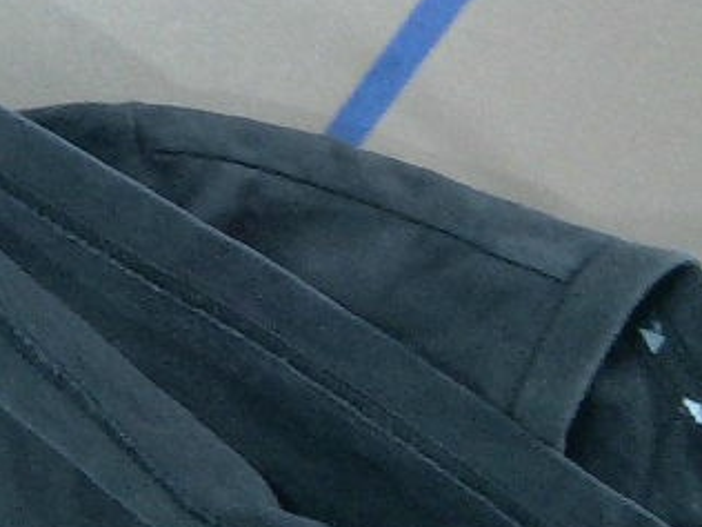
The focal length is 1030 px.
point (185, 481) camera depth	26.8 centimeters
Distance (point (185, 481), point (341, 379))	5.0 centimeters
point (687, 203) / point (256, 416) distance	12.1 centimeters
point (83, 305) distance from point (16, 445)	4.7 centimeters
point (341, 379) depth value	26.4 centimeters
